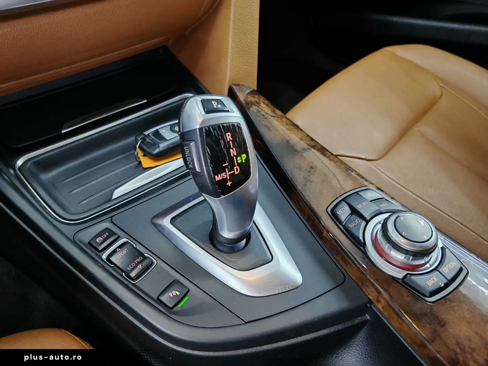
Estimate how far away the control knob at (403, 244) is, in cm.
29.7
